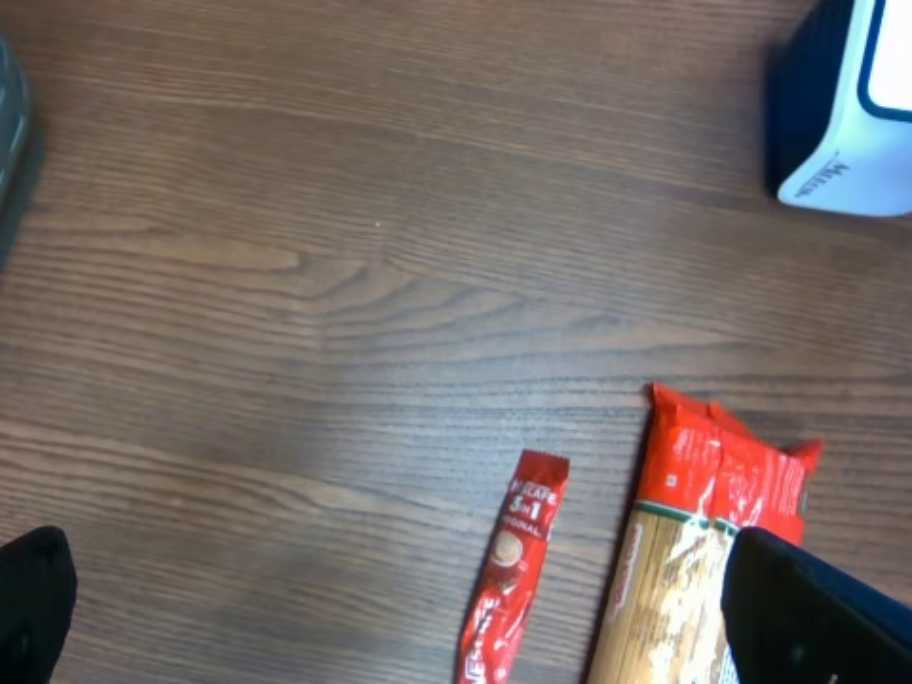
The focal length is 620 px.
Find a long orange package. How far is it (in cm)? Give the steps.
Pixel: (491, 639)
Edges: (484, 562), (538, 579)
Size in pixels = √((538 − 484)² + (579 − 562)²) = 57 px
Real size ≈ 2.8 cm
Depth = focal length × real size / size in pixels = 620 × 2.8 / 57 = 30.5 cm
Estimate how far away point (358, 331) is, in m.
0.35
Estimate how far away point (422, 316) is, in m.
0.35
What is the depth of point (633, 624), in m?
0.30
